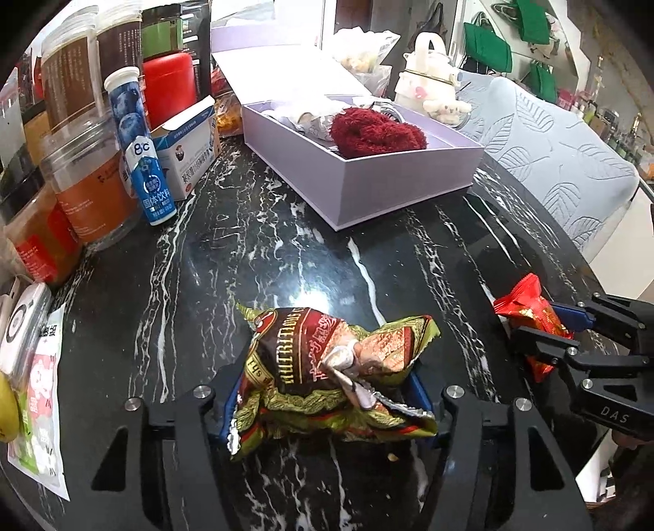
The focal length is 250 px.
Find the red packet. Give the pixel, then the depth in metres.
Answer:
(531, 319), 0.118 metres

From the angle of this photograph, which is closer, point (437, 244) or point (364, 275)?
point (364, 275)

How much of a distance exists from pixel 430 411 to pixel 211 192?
0.249 meters

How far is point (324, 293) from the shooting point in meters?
0.157

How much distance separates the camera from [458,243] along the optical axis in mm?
198

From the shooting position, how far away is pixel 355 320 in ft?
0.480

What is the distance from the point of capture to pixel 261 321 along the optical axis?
9.1cm

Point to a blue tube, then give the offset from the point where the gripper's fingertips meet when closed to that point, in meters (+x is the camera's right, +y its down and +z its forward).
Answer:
(141, 151), offset (-0.148, -0.135, 0.012)

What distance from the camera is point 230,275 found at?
0.160 meters

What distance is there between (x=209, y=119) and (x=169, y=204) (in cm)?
13.0

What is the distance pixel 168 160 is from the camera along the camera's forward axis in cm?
17.5

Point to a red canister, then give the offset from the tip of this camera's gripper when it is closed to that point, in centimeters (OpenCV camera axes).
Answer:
(170, 90), offset (-18.5, -25.7, 6.3)

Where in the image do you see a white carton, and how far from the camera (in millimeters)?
(184, 151), 193 millimeters

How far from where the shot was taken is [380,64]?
449mm

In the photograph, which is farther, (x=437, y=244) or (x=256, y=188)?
(x=256, y=188)

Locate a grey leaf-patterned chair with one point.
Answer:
[552,172]

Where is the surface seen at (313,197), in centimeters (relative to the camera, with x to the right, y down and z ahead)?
(-1.0, -6.6, 20.2)

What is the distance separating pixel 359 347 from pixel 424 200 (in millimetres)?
208

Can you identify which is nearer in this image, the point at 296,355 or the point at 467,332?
the point at 296,355

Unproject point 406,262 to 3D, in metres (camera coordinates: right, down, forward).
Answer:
(0.060, -0.010, 0.178)

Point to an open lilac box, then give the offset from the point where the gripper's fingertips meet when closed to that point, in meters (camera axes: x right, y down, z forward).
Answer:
(368,180), offset (0.032, -0.105, 0.042)

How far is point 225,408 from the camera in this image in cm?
6.9

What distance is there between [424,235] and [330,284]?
9.8cm
